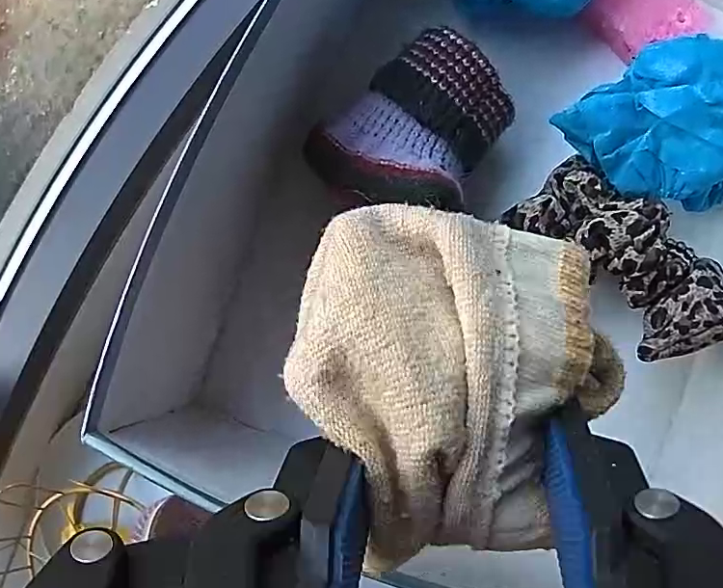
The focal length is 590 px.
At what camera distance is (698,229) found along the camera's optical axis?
0.23 meters

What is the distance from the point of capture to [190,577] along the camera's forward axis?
0.07 meters

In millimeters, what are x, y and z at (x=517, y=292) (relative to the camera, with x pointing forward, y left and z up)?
(100, -27, 0)

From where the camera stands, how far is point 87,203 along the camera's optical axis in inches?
24.93

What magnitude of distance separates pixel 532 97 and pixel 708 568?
0.736 ft

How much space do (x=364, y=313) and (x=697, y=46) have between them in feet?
0.53

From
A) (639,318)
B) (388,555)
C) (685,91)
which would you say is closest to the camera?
(388,555)

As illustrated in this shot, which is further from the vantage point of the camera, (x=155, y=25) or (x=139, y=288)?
(x=155, y=25)

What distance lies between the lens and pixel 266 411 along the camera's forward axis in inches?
9.49

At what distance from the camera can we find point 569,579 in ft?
0.25

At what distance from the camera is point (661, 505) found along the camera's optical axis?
74 millimetres

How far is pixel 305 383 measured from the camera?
0.317 ft

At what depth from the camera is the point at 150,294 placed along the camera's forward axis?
0.520 feet

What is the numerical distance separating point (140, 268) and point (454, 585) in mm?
117

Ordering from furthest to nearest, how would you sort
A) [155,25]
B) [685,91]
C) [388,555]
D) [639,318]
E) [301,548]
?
[155,25], [639,318], [685,91], [388,555], [301,548]

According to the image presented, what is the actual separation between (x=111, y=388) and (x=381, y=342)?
3.75 inches

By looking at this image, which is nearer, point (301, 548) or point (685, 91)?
point (301, 548)

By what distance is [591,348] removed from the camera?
0.324 feet

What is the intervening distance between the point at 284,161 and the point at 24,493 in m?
0.70

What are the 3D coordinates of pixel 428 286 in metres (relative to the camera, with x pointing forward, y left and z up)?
(0.099, -0.011, 0.001)

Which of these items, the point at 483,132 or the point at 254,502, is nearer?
the point at 254,502

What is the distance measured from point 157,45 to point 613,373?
69.1cm

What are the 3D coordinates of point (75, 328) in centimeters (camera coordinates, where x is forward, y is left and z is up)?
(68.9, 36.4, -4.8)
